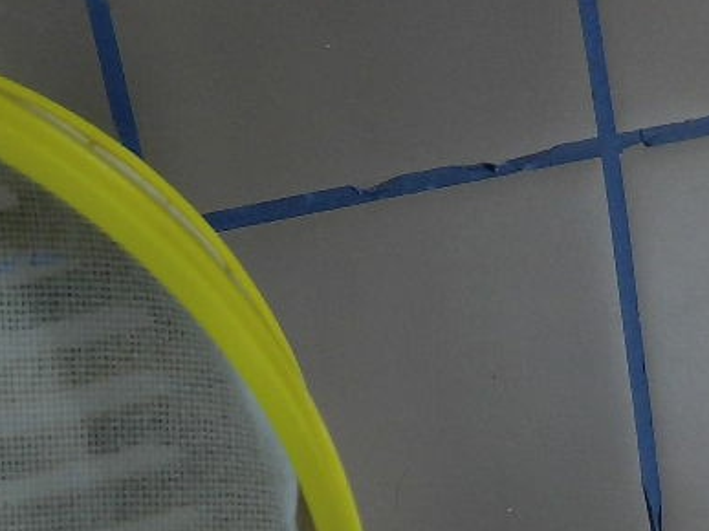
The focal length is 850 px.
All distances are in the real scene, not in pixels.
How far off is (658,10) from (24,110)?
1.300 feet

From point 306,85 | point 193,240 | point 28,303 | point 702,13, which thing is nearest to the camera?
point 193,240

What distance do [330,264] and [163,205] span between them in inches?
10.98

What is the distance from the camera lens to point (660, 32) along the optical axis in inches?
17.80

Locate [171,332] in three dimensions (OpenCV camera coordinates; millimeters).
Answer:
(-34, 12, 155)

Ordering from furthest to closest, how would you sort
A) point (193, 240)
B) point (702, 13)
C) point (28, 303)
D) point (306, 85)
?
point (702, 13), point (306, 85), point (28, 303), point (193, 240)

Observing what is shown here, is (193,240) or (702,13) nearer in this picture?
(193,240)

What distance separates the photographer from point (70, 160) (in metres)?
0.12

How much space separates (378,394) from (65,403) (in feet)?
0.93

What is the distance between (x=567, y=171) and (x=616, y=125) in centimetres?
3.4

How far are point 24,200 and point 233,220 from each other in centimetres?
26.3

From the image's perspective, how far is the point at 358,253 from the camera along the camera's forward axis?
0.43 metres

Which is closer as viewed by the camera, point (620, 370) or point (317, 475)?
point (317, 475)

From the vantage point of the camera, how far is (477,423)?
17.56 inches

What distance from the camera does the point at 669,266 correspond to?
46.2 cm

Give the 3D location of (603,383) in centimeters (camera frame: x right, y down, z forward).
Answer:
(13.2, 6.3, 45.9)

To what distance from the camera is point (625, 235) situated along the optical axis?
45.6 centimetres

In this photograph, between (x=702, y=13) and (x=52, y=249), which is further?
(x=702, y=13)

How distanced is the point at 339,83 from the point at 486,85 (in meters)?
0.07

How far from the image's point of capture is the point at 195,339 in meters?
0.15

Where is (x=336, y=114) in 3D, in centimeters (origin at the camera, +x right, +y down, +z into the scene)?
(-0.9, -7.3, 42.0)

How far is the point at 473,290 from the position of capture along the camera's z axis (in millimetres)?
440

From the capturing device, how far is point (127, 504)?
163 millimetres
